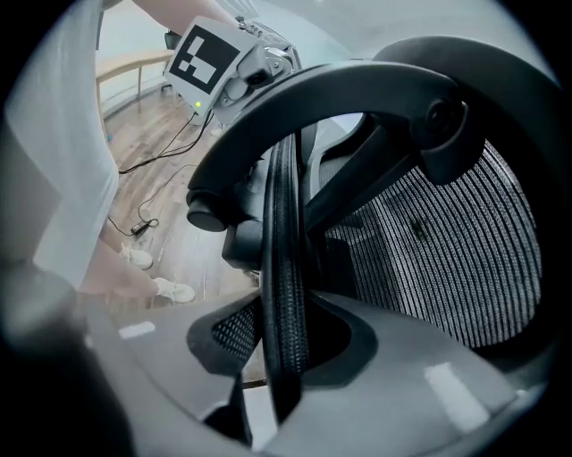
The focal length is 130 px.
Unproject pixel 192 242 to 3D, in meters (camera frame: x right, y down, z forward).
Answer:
(-0.659, 0.119, 0.831)

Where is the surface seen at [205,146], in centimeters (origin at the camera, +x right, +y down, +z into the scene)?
(-89.5, -86.2, 122.7)

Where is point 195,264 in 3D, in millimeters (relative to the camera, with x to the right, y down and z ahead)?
(-610, 262, 783)

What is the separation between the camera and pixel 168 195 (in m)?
0.844

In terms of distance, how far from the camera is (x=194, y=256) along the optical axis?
801 millimetres

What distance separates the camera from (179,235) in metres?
0.794

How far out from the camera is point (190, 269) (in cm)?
75.6

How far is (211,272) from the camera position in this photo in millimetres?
823

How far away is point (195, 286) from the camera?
726mm

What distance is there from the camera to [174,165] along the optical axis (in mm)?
959

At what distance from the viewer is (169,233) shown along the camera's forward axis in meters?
0.757

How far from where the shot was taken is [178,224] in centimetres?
81.7

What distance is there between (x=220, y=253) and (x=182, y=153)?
1068 millimetres

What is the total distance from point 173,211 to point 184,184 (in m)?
0.280
